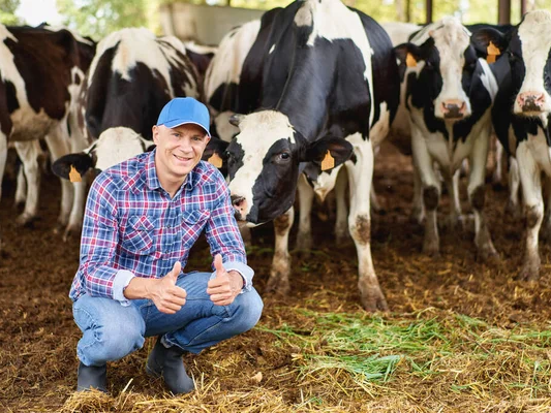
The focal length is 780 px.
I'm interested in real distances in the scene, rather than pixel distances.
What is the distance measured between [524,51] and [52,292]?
156 inches

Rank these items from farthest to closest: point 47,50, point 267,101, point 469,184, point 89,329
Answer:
point 47,50 → point 469,184 → point 267,101 → point 89,329

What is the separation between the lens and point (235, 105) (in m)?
7.00

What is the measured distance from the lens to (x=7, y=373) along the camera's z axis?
13.5 feet

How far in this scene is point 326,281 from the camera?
629 centimetres

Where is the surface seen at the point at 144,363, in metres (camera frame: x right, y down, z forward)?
(-0.71, 0.85, 4.19)

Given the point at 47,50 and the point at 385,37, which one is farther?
the point at 47,50

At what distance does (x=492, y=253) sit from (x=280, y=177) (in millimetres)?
2736

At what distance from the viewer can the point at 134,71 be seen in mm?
6630

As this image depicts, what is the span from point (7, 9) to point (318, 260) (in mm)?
6658

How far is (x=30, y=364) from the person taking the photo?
423 centimetres

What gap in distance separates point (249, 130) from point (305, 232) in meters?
2.46

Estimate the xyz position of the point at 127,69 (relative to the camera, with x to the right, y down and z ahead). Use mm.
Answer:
(-1255, -1162, 6618)

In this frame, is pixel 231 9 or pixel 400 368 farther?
pixel 231 9

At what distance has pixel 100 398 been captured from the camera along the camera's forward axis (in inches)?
138

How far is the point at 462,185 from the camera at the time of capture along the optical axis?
409 inches

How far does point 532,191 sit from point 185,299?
12.7 ft

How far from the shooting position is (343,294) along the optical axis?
5.87 m

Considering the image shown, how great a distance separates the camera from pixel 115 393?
381cm

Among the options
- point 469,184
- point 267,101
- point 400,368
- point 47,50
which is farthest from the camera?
point 47,50

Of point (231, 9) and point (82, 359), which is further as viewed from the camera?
point (231, 9)

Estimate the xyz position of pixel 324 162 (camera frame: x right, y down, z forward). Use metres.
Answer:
(0.32, -0.29, 5.18)

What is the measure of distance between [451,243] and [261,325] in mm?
3143
